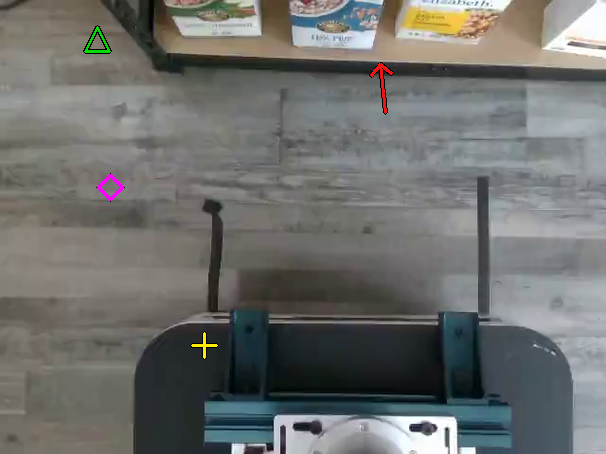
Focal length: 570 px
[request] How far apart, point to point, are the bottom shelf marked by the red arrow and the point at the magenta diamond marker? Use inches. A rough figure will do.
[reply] 20 inches.
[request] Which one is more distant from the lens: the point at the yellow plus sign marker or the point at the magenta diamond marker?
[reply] The point at the magenta diamond marker.
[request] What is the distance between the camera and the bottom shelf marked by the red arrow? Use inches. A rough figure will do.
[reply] 37 inches.
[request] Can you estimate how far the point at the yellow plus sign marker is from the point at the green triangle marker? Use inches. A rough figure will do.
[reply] 25 inches.
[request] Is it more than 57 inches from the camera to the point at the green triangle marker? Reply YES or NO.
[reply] NO.
